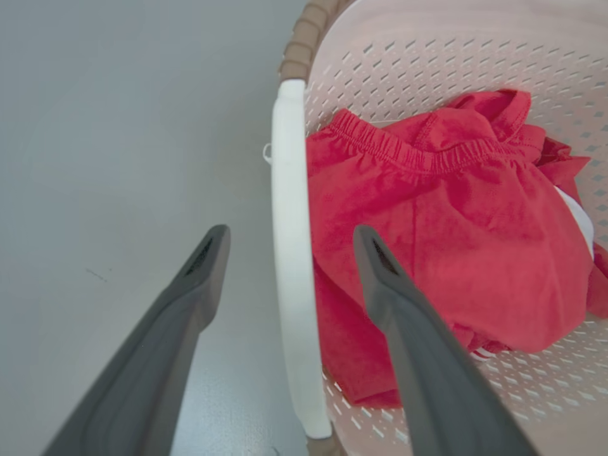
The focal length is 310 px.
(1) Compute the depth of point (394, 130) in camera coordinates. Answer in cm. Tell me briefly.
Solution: Point (394, 130) is at a depth of 19.4 cm.
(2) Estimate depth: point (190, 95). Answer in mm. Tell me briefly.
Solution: In this image, the depth of point (190, 95) is roughly 240 mm.
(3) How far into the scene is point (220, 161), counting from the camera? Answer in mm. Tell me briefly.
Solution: Measured from the camera, point (220, 161) is 242 mm away.
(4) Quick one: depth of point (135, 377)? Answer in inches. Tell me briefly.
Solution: Point (135, 377) appears at a camera distance of 2.3 in.
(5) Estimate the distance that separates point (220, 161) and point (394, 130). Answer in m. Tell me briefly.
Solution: In the real scene, point (220, 161) and point (394, 130) are separated by 0.132 m, point to point.
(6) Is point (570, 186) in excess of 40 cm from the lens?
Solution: no
